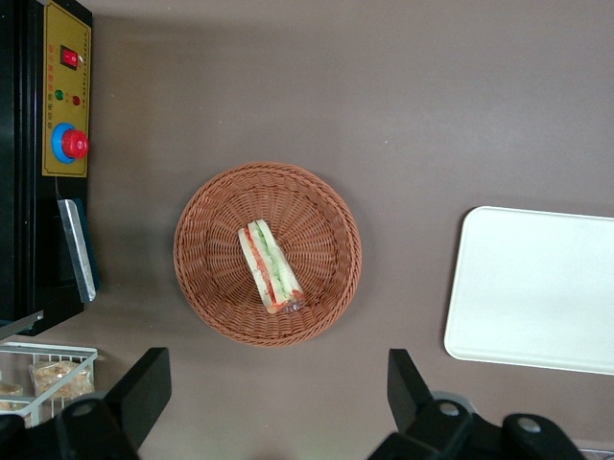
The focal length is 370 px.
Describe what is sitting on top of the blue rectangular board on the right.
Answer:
The board on the right is white, not blue, and nothing is sitting on it.
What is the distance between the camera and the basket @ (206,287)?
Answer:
24 in
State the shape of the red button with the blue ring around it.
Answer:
Round
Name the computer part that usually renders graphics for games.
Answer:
The graphics card (GPU)
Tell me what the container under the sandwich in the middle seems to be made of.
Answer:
It seems to be made of woven wicker or a similar material.
